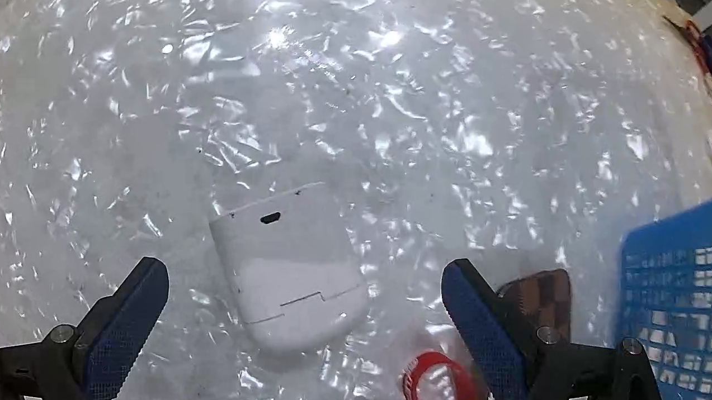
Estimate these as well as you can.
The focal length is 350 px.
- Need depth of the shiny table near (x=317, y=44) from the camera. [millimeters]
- About 178 mm from the camera.
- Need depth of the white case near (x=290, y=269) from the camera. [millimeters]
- About 122 mm from the camera.
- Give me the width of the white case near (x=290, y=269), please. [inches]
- Roughly 1.9 in.
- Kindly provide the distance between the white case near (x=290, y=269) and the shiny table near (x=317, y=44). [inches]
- Straight line: 4.6 in.
